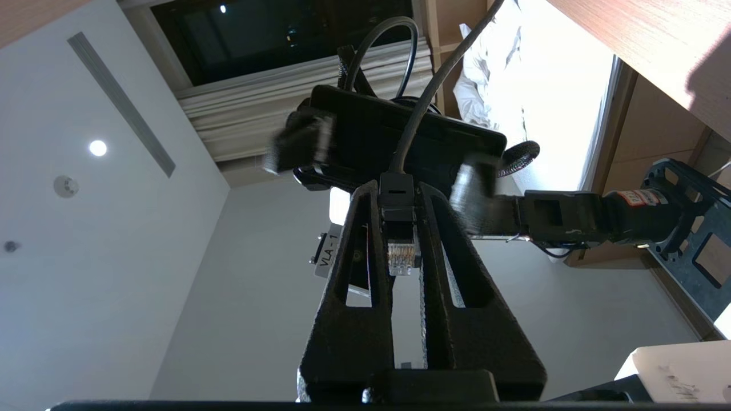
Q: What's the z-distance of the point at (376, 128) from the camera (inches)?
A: 8.0 in
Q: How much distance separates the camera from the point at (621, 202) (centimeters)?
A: 56.9 cm
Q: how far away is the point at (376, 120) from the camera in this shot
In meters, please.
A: 0.204 m
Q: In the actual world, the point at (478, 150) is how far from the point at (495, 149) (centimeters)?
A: 1.0 cm
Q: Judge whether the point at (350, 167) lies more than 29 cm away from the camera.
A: no
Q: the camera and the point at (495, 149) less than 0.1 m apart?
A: no
